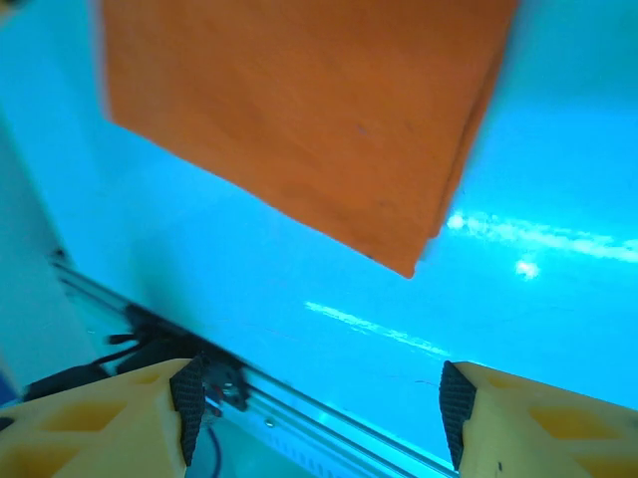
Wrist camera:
Please tell me whether the point at (389, 82) or the orange t-shirt at (300, 130) is farther from the camera.
The orange t-shirt at (300, 130).
Please tell me whether the point at (546, 224) or the point at (571, 120) is farther from the camera.
The point at (546, 224).
Please tell me whether the point at (52, 325) or the point at (208, 106) is farther from the camera.
The point at (52, 325).
